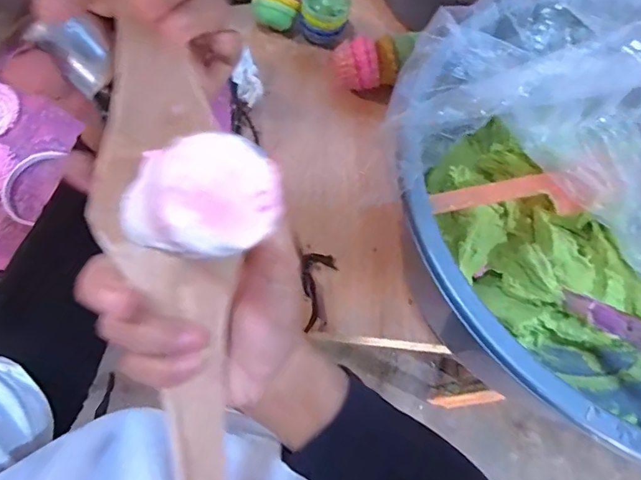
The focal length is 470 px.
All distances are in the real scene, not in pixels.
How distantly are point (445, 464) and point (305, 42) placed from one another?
1.691ft

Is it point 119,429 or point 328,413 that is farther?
point 119,429

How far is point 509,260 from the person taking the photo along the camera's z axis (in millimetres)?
482

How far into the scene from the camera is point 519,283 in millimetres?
465

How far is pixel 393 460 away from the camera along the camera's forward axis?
0.941 feet

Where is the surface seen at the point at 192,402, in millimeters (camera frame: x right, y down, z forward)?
(-61, 76, 222)

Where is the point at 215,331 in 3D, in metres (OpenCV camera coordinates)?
(-0.051, 0.043, 0.224)

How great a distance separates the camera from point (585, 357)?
500mm

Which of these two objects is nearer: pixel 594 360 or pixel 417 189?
pixel 417 189

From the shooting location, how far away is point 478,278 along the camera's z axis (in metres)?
0.486

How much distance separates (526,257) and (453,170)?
0.109 metres

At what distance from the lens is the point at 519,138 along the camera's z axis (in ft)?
1.501

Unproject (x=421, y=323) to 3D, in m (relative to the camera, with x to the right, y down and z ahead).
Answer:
(0.100, 0.083, 0.497)

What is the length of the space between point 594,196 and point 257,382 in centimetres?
36.1

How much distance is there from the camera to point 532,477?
1297 millimetres

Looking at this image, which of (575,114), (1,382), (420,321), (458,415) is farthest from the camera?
(458,415)

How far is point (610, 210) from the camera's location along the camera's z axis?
1.453 ft

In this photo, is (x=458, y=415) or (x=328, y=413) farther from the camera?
(x=458, y=415)

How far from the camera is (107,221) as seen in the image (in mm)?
198

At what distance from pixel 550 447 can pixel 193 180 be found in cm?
143.9

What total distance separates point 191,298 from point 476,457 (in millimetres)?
1318

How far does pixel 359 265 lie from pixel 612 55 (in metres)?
0.282

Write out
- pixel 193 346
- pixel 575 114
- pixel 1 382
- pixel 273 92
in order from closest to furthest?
1. pixel 193 346
2. pixel 1 382
3. pixel 575 114
4. pixel 273 92
